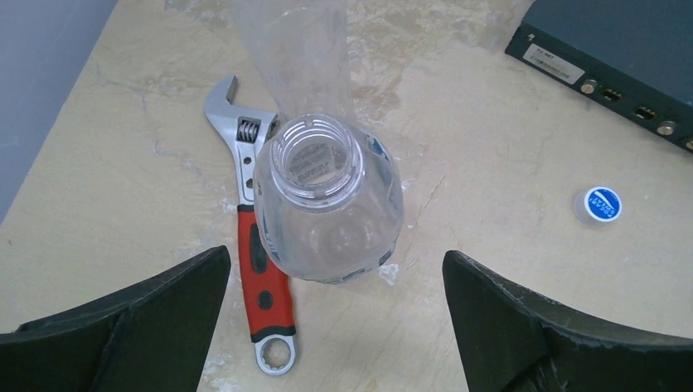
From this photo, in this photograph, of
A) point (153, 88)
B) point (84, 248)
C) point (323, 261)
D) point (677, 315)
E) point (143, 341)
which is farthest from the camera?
point (153, 88)

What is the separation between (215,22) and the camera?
36.0 centimetres

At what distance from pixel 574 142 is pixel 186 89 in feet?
1.17

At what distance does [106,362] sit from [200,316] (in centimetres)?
4.7

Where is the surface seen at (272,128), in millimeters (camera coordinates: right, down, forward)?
(-66, -60, 322)

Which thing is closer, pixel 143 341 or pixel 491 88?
pixel 143 341

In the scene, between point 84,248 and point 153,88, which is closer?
point 84,248

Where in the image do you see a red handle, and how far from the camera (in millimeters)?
(260, 278), 277 millimeters

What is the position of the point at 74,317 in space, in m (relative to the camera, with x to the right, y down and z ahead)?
(-0.059, 0.027, 0.078)

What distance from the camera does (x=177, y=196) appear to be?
31.5 cm

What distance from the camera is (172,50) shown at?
0.35 meters

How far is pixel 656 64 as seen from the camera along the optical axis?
0.904 feet

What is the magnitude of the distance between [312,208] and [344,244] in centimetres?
2.6

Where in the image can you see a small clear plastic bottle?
[327, 220]

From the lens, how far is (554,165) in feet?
1.00

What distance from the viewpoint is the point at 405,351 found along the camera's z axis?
27.3cm

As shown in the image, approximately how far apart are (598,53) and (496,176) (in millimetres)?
124

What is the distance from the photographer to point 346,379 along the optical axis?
27.1 cm

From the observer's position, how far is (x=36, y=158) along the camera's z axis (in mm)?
335
